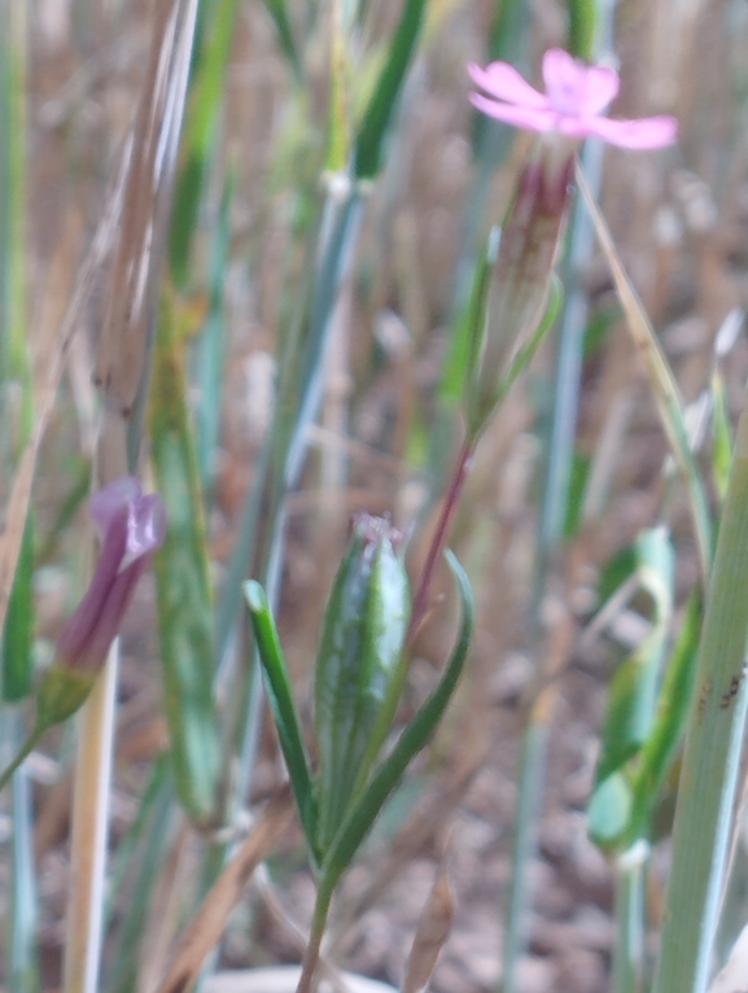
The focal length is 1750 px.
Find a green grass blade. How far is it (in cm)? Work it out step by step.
Position in the image: (182, 582)
Endpoints: (162, 298), (201, 823)
Apparent size = sqrt((201 - 162)^2 + (823 - 298)^2) = 526 px
Real size ≈ 3.1 cm
Depth = focal length * real size / apparent size = 1750 * 3.1 / 526 = 10.3 cm
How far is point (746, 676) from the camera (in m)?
0.077
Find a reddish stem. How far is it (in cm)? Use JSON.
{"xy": [441, 537], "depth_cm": 7.8}
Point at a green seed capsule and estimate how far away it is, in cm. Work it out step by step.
Position in the image: (358, 668)
Endpoints: (324, 849), (381, 520)
Apparent size = sqrt((381 - 324)^2 + (849 - 520)^2) = 334 px
Real size ≈ 1.5 cm
Depth = focal length * real size / apparent size = 1750 * 1.5 / 334 = 7.9 cm
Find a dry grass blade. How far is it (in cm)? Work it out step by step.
Position in the image: (655, 377)
Endpoints: (577, 167), (705, 584)
Apparent size = sqrt((705 - 577)^2 + (584 - 167)^2) = 436 px
Real size ≈ 2.5 cm
Depth = focal length * real size / apparent size = 1750 * 2.5 / 436 = 10.0 cm
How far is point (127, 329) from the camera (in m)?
0.084
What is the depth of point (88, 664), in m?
0.084
